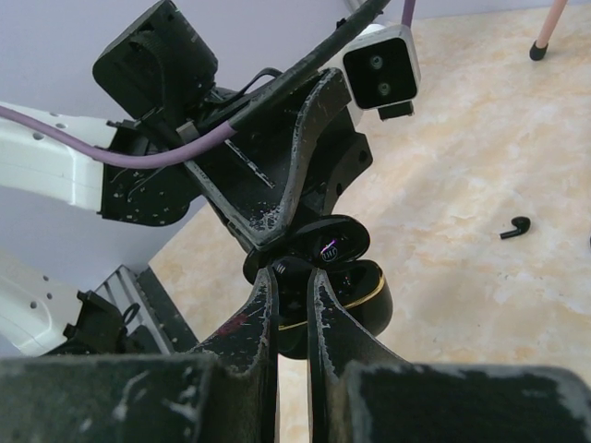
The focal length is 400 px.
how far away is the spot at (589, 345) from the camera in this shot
about 11.5 in
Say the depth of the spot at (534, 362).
about 12.1 in
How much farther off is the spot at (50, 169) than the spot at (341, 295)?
about 5.6 in
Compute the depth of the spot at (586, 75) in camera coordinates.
about 18.3 in
